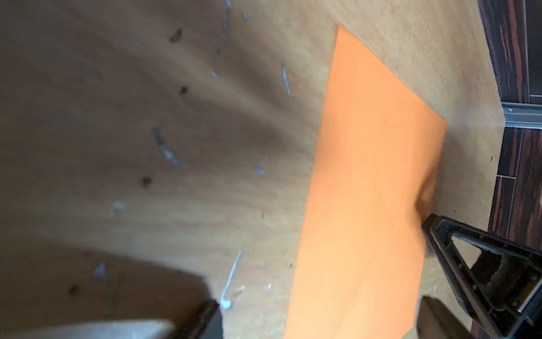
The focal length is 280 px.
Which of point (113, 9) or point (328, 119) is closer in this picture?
point (113, 9)

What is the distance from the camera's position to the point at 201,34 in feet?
0.284

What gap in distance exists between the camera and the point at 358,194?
0.161m

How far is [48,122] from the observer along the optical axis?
69mm

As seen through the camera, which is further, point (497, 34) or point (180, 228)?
point (497, 34)

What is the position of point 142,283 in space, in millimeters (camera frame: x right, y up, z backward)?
(-35, -29, -88)

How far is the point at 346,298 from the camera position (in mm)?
167

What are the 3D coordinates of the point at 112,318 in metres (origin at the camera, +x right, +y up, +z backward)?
(-0.040, -0.036, -0.084)

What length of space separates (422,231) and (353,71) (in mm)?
181

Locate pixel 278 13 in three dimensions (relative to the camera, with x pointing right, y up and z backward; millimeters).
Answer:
(3, 55, -104)

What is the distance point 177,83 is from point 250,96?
2.6 cm

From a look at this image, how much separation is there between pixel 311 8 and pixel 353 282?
144 millimetres

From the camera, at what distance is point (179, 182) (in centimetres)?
9.0

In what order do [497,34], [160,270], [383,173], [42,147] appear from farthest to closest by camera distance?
[497,34]
[383,173]
[160,270]
[42,147]

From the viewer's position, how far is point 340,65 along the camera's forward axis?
13.3 cm

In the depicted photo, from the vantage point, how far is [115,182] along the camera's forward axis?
0.079m

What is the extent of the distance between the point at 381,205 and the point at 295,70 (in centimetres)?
11.2

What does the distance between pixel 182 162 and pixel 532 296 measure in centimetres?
22.2

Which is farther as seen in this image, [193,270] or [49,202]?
[193,270]

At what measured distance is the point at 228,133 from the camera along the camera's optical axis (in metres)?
0.098

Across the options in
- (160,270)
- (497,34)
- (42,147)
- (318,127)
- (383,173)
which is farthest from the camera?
(497,34)

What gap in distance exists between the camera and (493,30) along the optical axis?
37.2 centimetres

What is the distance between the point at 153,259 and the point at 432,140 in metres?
0.240
